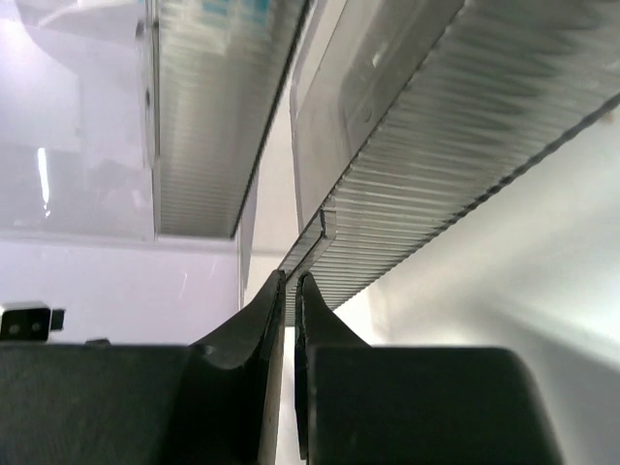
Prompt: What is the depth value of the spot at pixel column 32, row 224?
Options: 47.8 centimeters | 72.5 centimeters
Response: 72.5 centimeters

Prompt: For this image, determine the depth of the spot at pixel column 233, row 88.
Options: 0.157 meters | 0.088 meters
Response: 0.157 meters

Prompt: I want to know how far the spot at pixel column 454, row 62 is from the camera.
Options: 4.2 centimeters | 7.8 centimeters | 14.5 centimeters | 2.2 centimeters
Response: 7.8 centimeters

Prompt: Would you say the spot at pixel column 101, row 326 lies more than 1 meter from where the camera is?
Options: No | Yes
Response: No

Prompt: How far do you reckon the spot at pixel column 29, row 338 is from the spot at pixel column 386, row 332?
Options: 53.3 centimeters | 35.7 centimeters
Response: 35.7 centimeters

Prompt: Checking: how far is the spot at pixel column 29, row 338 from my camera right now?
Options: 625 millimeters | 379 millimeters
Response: 379 millimeters

